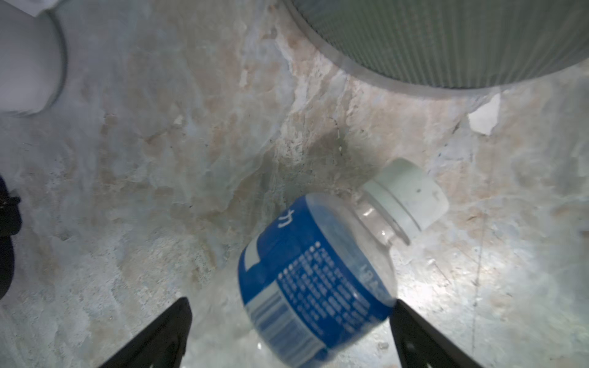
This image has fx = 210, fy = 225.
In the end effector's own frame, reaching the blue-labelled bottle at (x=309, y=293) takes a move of 0.8 centimetres to the right, 2.3 centimetres up and 1.1 centimetres back.
